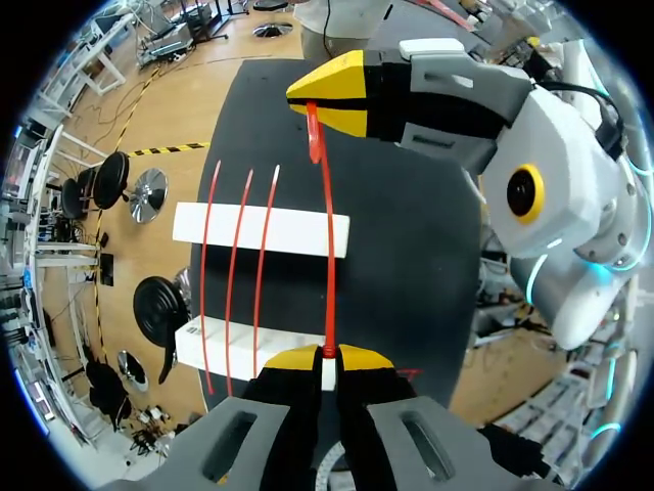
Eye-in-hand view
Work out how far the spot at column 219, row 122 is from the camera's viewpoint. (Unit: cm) ~38.6 cm
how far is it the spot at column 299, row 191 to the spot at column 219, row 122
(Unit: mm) ~270 mm
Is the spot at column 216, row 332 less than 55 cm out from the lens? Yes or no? Yes
